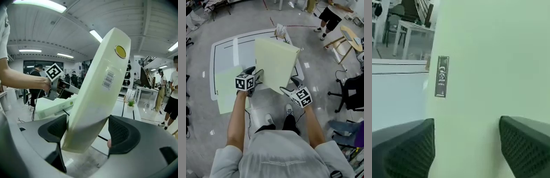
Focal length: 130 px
Operator: More than 1.7 metres between the camera and pixel (x=419, y=52)? (yes/no)
Robot: Yes.
Operator: How far off is pixel (x=402, y=108) from whoever took this picture?
Robot: 0.32 metres.
Operator: Depth reading at pixel (x=390, y=43)?
Robot: 3.11 metres.
Operator: Tell me the distance from the viewpoint to pixel (x=390, y=11).
Robot: 2.87 metres.
Operator: Am I right that pixel (x=411, y=55) is closer to the camera than pixel (x=404, y=80), or not? (yes/no)
Robot: No.
